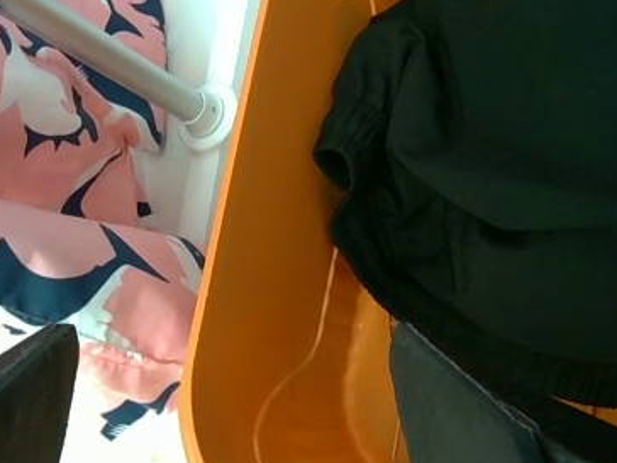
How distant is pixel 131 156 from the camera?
519 millimetres

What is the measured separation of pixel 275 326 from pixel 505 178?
0.131 meters

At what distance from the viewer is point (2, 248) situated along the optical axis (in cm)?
25.2

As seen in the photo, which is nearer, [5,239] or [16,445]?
[16,445]

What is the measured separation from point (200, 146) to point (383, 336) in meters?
0.205

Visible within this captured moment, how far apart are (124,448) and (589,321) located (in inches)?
13.59

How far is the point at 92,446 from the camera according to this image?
0.502m

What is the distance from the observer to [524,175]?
0.312m

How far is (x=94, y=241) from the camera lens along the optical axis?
0.294 metres

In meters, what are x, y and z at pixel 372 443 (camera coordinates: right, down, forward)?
(0.036, 0.124, 0.389)

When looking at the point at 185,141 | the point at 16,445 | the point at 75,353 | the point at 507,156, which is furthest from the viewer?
the point at 185,141

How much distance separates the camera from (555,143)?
0.311 meters

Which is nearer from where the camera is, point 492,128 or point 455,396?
point 455,396

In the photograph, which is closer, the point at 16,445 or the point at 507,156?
the point at 16,445

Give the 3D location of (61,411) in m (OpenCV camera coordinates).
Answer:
(-0.051, 0.037, 0.132)

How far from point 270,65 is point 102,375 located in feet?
0.548

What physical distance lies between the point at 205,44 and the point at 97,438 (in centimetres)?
33.4

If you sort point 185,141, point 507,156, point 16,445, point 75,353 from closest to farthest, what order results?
point 16,445 < point 75,353 < point 507,156 < point 185,141

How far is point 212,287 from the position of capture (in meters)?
0.292

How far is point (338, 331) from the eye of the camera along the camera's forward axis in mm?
393

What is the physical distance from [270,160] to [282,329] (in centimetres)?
8.7

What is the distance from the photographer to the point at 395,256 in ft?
1.272

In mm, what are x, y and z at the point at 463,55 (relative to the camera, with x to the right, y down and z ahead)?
(78, -89, 349)
